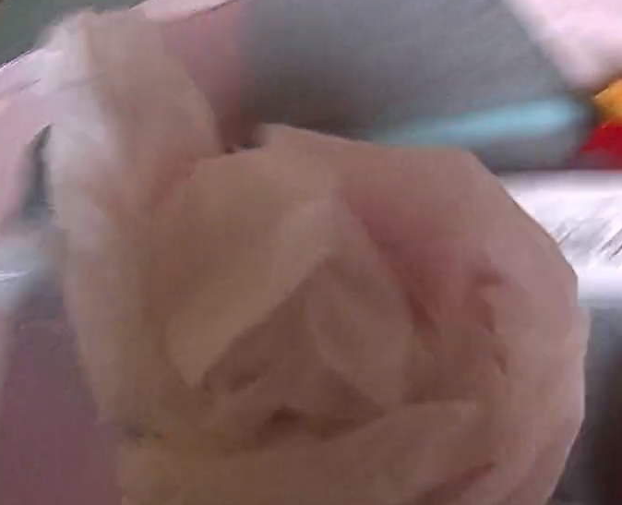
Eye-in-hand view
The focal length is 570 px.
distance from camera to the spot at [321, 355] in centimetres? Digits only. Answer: 7.6
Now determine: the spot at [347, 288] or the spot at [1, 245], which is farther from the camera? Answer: spot at [1, 245]
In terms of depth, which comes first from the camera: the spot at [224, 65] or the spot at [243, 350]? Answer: spot at [243, 350]
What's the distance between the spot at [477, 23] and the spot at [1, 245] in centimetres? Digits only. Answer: 26.9
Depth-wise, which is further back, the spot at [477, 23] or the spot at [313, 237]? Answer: spot at [477, 23]
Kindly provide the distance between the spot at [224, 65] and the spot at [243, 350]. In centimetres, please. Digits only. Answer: 25.8
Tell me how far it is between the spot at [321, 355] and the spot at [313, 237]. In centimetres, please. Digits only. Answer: 1.7
